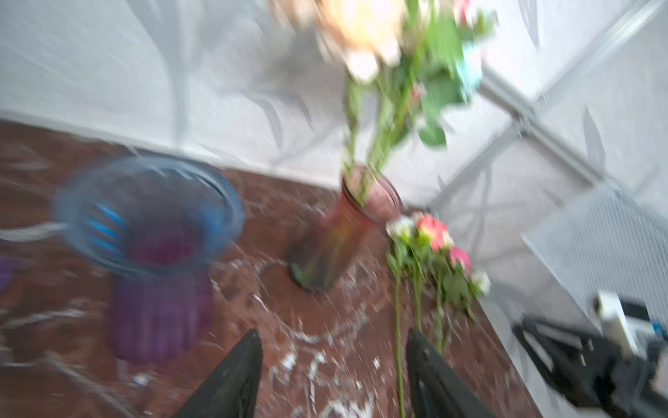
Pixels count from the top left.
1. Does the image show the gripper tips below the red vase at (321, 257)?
Yes.
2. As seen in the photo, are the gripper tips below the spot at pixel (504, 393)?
No.
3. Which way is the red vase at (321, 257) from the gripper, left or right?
Left.
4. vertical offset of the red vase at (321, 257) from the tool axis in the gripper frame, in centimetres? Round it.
15 centimetres down.
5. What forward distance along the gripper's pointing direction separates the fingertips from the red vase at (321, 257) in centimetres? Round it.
~25 centimetres.
